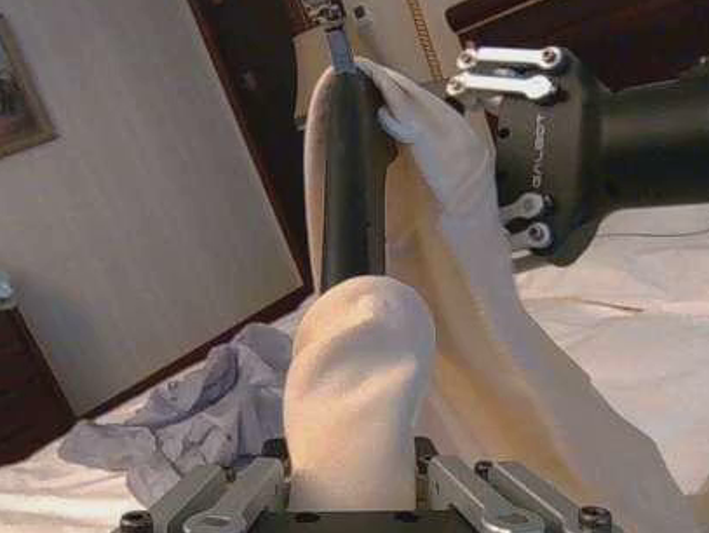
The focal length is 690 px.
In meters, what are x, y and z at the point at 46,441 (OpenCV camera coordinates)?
(-1.301, 0.740, 2.782)

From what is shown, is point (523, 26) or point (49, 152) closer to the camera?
point (523, 26)

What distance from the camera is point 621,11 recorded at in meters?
2.02

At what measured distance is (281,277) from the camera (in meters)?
4.08

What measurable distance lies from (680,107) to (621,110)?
0.02 m

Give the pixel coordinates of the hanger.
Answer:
[354,182]

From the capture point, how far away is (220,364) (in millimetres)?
1270

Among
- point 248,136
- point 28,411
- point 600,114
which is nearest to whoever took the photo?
point 600,114

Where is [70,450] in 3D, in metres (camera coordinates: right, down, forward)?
(-0.584, 0.379, 1.359)

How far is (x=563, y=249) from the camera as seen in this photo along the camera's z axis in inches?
11.85

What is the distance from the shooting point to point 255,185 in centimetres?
398.8

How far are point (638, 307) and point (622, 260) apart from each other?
117 mm

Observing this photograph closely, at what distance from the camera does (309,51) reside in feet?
8.73

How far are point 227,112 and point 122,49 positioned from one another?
65.2 cm

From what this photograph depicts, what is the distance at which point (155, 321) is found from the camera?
3.62 meters

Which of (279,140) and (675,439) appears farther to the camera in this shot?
(279,140)

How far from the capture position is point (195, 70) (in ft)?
12.40

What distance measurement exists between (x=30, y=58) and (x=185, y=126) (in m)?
0.84
